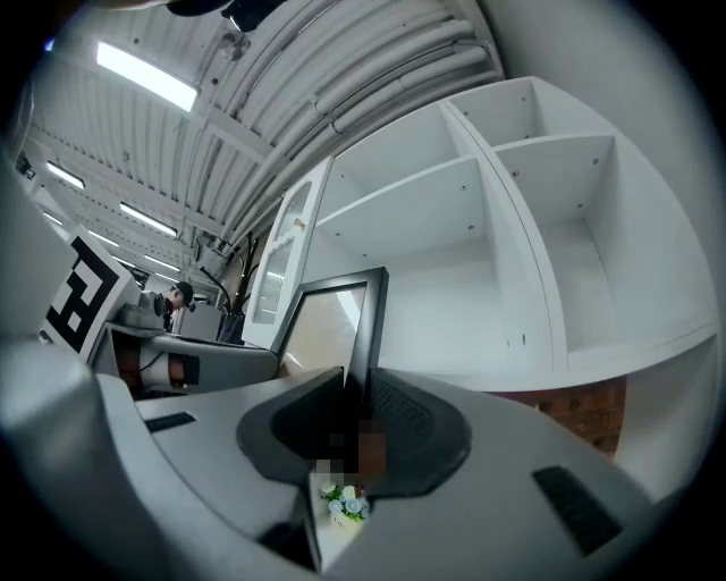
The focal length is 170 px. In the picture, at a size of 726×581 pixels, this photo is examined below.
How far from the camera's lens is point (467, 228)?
36.6cm

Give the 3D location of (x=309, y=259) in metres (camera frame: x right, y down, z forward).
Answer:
(-0.123, -0.065, 0.403)

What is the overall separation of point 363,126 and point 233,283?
250.6 centimetres

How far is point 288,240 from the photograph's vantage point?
18.63 inches

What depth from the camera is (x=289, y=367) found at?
13.6cm

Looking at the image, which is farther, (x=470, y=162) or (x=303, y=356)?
(x=470, y=162)

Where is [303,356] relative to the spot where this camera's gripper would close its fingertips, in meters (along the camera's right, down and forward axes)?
(-0.041, 0.007, 0.029)

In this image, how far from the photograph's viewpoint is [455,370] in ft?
1.104

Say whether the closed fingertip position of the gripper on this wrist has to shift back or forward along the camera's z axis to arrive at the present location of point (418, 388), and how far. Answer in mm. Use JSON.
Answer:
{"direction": "back", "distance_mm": 30}

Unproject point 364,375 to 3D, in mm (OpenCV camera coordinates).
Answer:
(3, 61, 109)

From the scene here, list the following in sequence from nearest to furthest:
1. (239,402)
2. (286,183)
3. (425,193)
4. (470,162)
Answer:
(239,402) → (470,162) → (425,193) → (286,183)

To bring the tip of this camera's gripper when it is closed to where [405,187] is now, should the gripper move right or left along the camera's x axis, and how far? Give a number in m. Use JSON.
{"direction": "right", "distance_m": 0.093}

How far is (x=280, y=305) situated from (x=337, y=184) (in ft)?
1.449

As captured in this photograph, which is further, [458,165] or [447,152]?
[447,152]

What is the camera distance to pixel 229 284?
7.732 ft

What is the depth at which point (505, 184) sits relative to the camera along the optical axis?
0.167m

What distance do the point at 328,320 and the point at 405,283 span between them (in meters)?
0.386

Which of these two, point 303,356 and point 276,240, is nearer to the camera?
point 303,356

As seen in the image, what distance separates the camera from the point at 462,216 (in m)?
0.332

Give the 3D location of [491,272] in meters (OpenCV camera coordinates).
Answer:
(0.317, -0.031, 0.351)

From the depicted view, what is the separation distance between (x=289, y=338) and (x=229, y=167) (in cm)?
239.9

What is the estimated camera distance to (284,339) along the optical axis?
157 mm

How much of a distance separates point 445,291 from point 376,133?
20.39 inches

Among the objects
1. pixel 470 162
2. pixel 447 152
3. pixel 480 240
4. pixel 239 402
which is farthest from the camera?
pixel 447 152

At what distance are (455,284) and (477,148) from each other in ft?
0.991

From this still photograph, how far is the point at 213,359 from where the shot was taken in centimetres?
9.0

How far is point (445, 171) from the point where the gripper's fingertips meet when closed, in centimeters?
32.3
